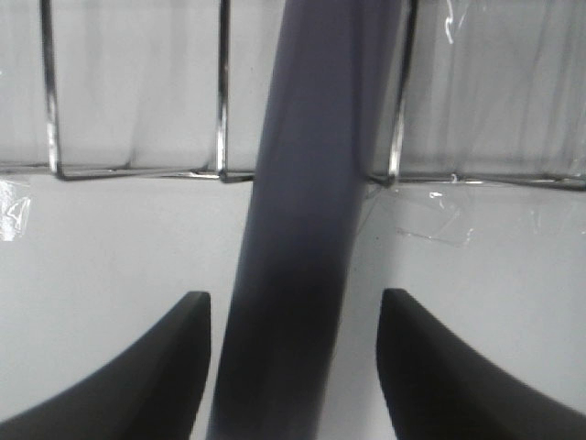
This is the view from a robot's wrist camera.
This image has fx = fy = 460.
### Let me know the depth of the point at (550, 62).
The camera is 184 millimeters from the point at (550, 62).

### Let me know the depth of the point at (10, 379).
The camera is 244 millimeters from the point at (10, 379).

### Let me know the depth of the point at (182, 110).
The camera is 207 millimeters from the point at (182, 110).

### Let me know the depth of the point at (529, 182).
The camera is 194 millimeters from the point at (529, 182).

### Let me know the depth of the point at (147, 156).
The camera is 213 millimeters from the point at (147, 156).

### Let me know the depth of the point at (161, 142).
The camera is 211 millimeters from the point at (161, 142).

